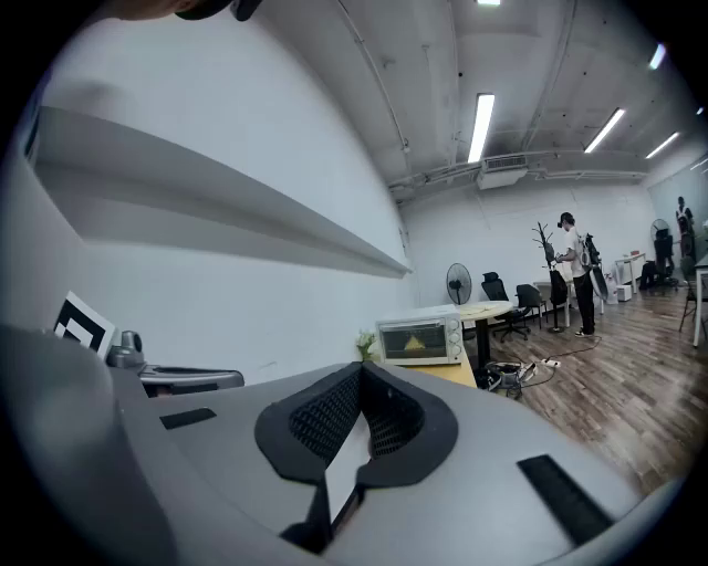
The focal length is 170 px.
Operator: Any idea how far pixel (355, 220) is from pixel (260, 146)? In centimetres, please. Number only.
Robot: 63.4
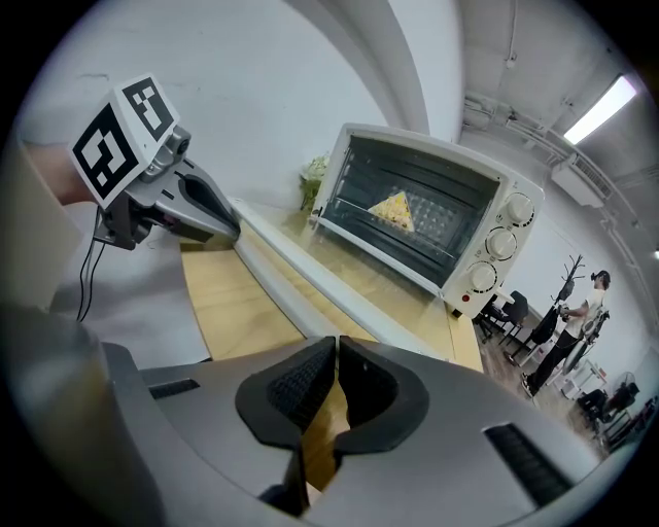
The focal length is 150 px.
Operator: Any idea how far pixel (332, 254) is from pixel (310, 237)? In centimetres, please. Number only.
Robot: 7.4
